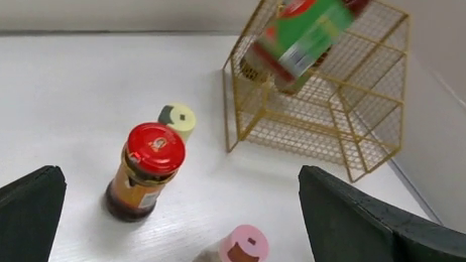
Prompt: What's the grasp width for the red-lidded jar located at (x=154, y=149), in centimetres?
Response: 5 centimetres.

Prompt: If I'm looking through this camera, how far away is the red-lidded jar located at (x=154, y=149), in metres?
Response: 0.42 metres.

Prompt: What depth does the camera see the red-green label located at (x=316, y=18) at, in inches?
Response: 12 inches.

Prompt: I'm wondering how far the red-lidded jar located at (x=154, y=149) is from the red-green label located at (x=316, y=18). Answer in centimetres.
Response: 21 centimetres.

